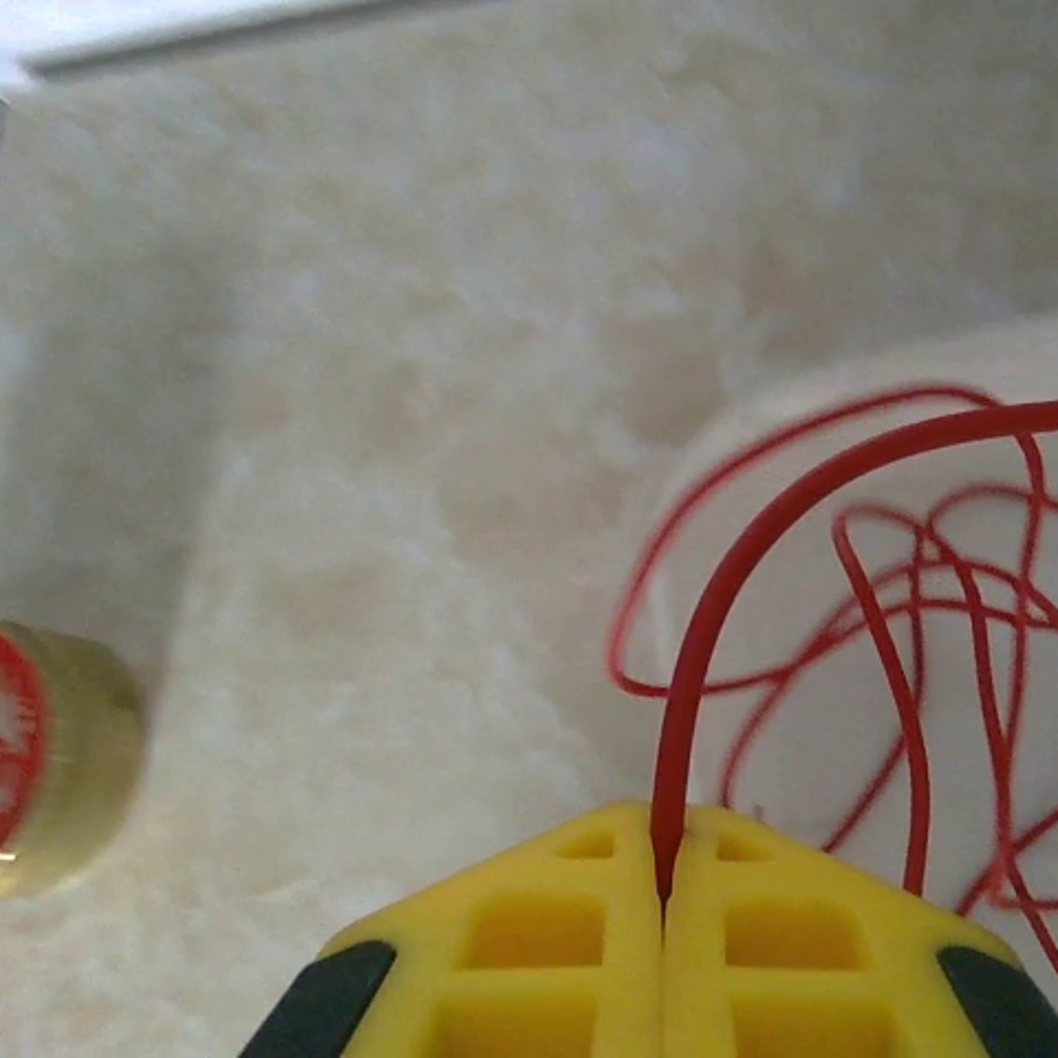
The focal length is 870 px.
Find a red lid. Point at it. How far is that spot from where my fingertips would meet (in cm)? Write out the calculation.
Where the fingertips would meet: pixel (665, 852), depth ~ 9.4 cm
Red lid: pixel (3, 688), depth ~ 29.2 cm
Forward = object depth - fingertip depth = 29.2 - 9.4 = 19.8 cm
Right of the fingertips ~ -22.4 cm
Down from the fingertips ~ 1.8 cm
Total distance = sqrt(forward**2 + right**2 + down**2) = sqrt(19.8**2 + (-22.4)**2 + 1.8**2) = 30.0 cm
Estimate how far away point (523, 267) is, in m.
0.34
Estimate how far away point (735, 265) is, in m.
0.32
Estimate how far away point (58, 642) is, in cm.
30.8
